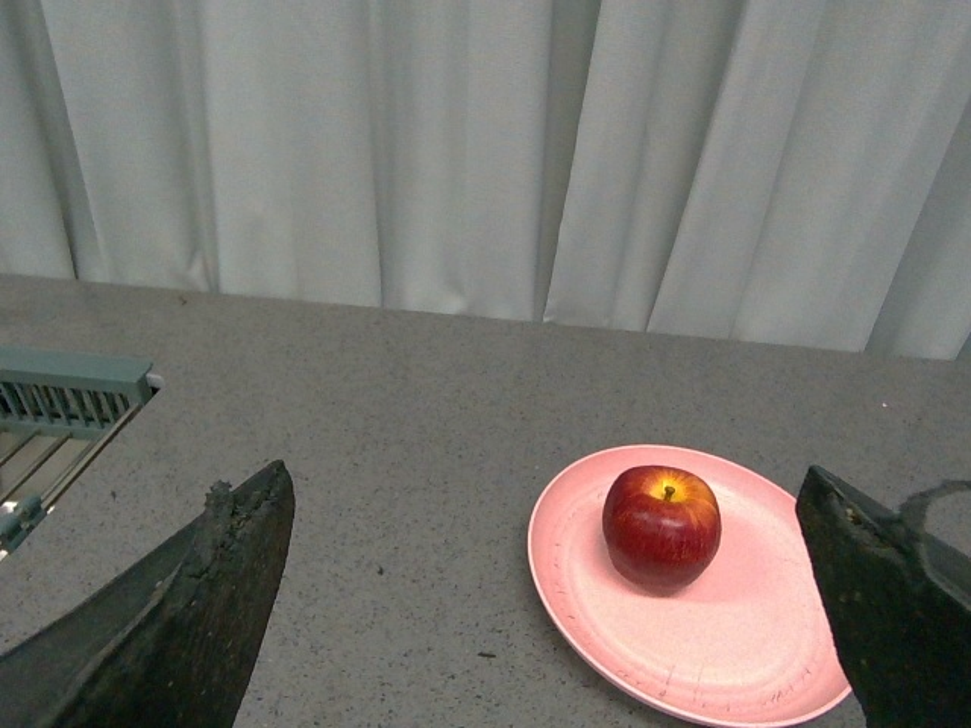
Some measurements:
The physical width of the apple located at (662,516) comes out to 2.9 in.
